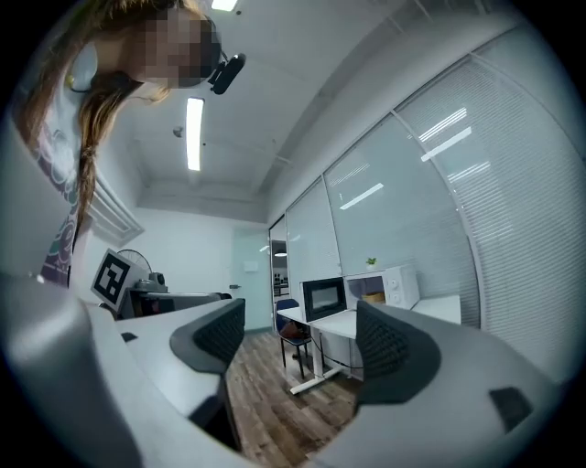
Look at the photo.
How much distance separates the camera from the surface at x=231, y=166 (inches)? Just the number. 104.5
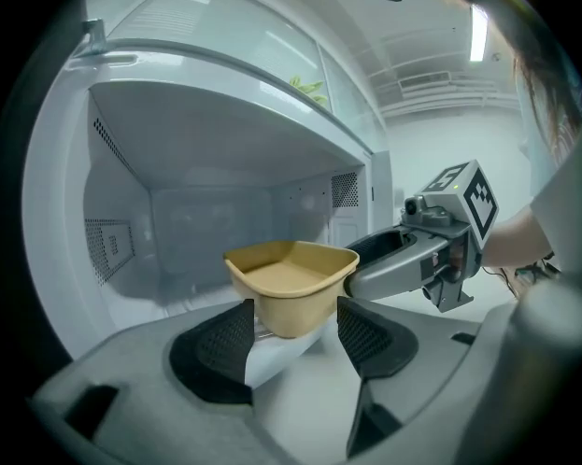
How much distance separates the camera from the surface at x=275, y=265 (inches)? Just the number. 6.8
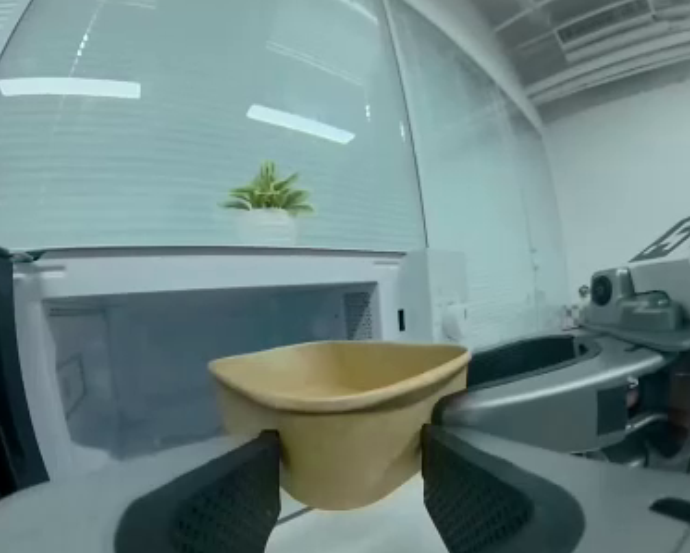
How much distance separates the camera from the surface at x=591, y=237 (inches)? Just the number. 77.5
